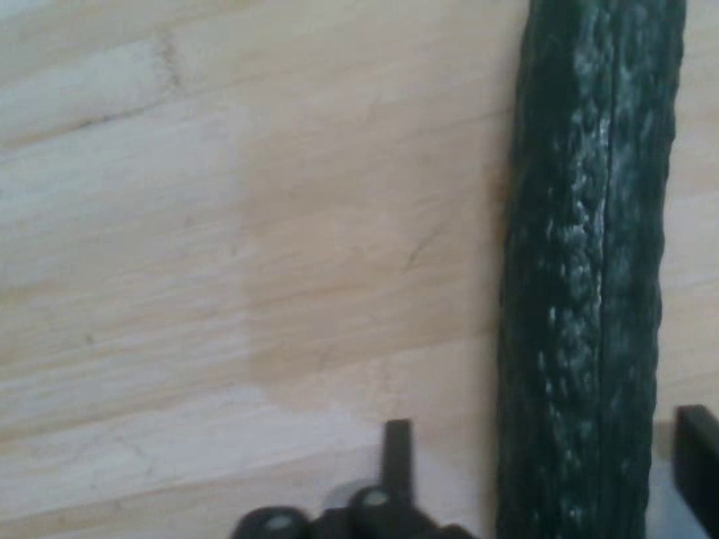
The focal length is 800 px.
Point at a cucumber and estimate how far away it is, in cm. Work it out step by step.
Pixel: (599, 73)
Edges: (502, 279), (658, 291)
Apparent span = sqrt((658 - 502)^2 + (291 - 279)^2) = 156 px
True span: about 3.7 cm
Depth = focal length * true span / apparent span = 800 * 3.7 / 156 = 19.0 cm
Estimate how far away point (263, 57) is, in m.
0.247
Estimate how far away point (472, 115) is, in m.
0.232
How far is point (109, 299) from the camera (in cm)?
24.7
